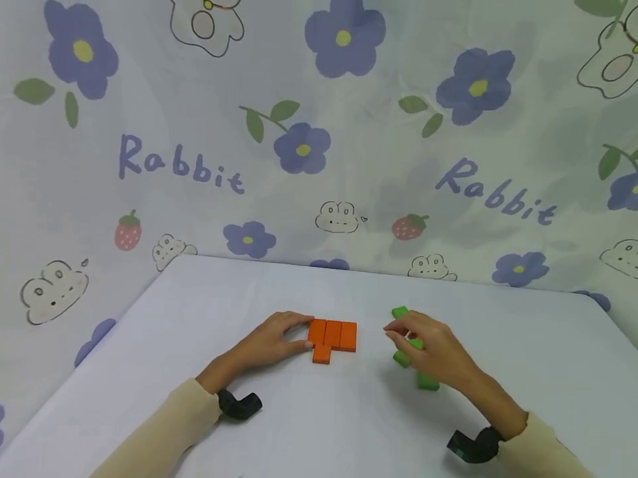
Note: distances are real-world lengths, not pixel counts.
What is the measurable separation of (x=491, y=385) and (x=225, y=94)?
2.024 feet

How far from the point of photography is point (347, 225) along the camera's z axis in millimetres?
670

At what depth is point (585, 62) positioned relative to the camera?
1.382 ft

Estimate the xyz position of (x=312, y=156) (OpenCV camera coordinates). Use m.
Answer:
(-0.012, -0.172, 0.578)

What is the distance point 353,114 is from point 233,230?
38.0 centimetres

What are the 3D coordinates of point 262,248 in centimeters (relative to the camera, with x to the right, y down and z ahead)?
(-13.2, 2.5, 73.8)

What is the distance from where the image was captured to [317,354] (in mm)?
531

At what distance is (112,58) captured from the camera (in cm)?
46.9

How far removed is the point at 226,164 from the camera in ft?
1.995

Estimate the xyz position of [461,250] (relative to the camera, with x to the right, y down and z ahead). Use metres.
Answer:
(0.321, 0.029, 0.672)

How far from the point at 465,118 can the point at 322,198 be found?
30.4cm

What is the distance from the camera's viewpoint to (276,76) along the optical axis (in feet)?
1.649

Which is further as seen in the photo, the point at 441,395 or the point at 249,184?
the point at 249,184

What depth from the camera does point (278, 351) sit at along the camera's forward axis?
49.2 cm

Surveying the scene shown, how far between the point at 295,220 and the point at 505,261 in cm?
48.2

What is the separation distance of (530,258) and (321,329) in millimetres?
486

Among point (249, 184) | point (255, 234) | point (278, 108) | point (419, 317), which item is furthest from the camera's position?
point (255, 234)

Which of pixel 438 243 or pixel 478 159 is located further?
pixel 438 243

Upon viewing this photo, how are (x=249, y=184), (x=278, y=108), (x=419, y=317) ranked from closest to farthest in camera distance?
1. (x=419, y=317)
2. (x=278, y=108)
3. (x=249, y=184)

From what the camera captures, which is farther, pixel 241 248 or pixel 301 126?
pixel 241 248

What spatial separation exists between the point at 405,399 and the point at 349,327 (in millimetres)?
163

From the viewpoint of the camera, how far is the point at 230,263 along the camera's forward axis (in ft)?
2.483

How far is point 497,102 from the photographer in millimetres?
475
